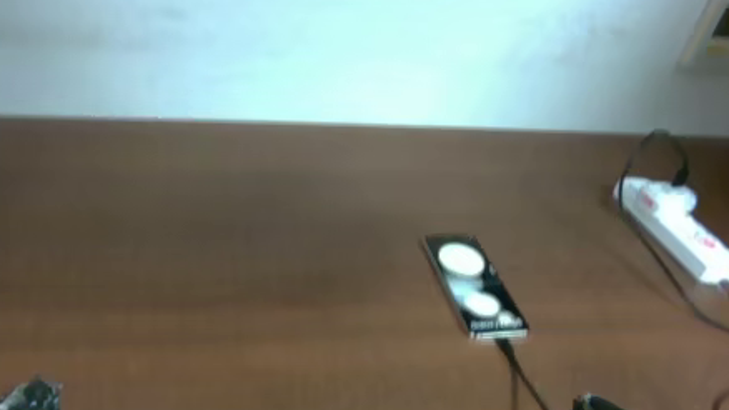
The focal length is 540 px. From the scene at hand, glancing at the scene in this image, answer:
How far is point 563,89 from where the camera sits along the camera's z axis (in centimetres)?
100.5

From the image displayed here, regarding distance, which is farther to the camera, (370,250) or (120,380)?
(370,250)

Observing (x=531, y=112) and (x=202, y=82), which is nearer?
(x=202, y=82)

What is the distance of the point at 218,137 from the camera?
32.86 inches

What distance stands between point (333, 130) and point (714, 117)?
77.1 centimetres

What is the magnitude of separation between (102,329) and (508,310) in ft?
1.41

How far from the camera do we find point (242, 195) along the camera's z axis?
2.359 feet

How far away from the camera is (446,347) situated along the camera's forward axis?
0.56 meters

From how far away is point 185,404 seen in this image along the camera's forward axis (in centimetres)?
45.1

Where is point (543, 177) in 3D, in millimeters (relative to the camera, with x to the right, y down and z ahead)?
(284, -43, 891)

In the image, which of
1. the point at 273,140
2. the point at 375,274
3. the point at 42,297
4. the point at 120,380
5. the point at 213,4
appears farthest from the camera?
the point at 273,140

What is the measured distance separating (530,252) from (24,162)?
685mm

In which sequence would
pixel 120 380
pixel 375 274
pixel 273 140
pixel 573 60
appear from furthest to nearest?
1. pixel 573 60
2. pixel 273 140
3. pixel 375 274
4. pixel 120 380

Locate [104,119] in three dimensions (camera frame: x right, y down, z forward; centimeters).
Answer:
(-41.2, -13.5, 82.8)

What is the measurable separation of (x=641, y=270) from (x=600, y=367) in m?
0.21

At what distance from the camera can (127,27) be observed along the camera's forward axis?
771 mm

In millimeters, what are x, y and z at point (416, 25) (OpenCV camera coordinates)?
(80, -281, 873)

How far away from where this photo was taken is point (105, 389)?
448 mm

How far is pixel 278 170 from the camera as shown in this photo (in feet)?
2.56

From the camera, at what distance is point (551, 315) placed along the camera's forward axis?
62.4 cm

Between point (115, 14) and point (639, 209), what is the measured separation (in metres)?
0.81

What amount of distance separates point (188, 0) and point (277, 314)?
0.49 metres
